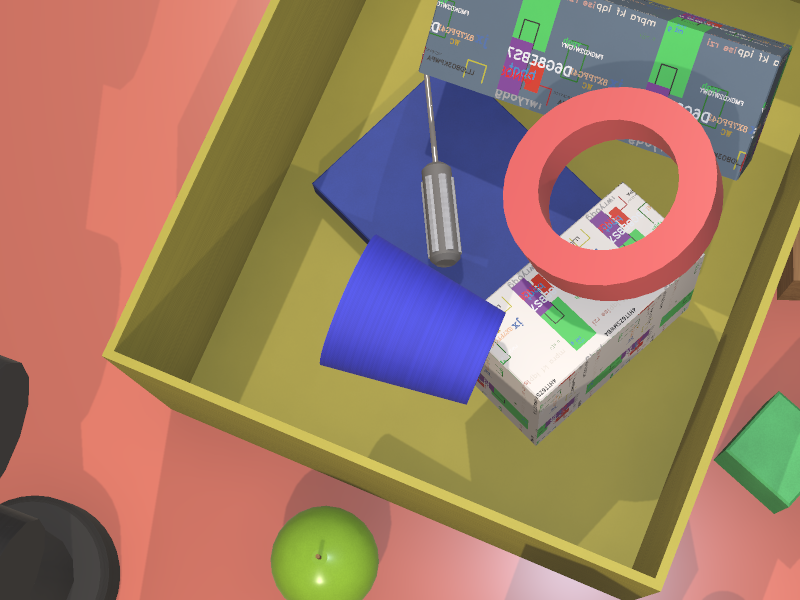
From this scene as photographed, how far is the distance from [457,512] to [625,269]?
153 millimetres

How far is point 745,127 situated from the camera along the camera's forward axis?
2.645 ft

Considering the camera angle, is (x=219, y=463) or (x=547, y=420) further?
(x=219, y=463)

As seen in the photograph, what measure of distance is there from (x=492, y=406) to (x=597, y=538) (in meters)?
0.101

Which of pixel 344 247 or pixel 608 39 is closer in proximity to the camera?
pixel 608 39

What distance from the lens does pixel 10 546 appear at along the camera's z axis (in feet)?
2.253

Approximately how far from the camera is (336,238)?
3.025 ft

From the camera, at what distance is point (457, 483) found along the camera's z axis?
2.894 ft

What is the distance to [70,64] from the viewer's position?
96.3 cm

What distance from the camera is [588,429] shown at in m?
0.885

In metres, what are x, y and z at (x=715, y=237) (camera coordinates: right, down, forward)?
(0.196, -0.039, 0.908)

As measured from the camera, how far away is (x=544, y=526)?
873 millimetres

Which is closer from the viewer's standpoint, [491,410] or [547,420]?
[547,420]

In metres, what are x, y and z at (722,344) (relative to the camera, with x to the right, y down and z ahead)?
(0.190, 0.026, 0.861)

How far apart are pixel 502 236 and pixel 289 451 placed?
188 mm

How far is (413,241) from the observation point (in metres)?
0.897

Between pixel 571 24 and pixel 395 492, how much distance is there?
28.0cm

